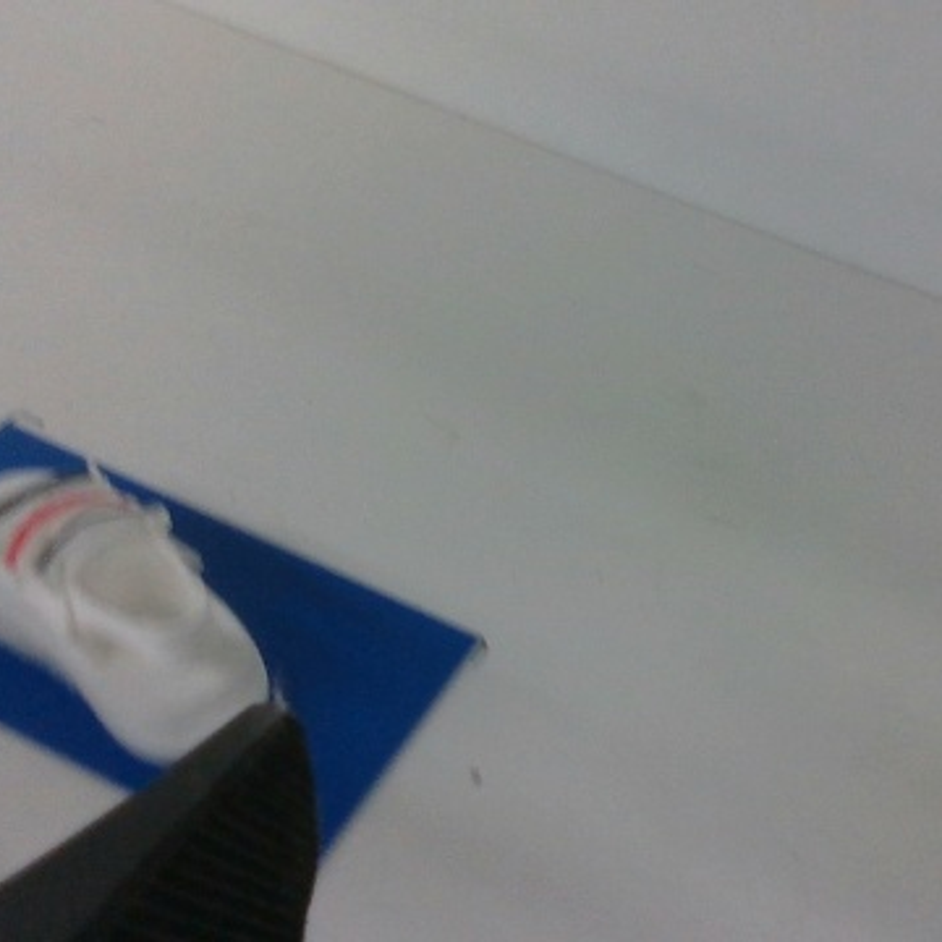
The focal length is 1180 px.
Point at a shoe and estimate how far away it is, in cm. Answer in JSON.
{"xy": [100, 608], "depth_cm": 34.1}
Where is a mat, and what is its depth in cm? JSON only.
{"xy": [362, 665], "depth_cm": 40.1}
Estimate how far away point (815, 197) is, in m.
0.597
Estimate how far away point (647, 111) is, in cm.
60.5
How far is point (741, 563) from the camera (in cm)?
45.3
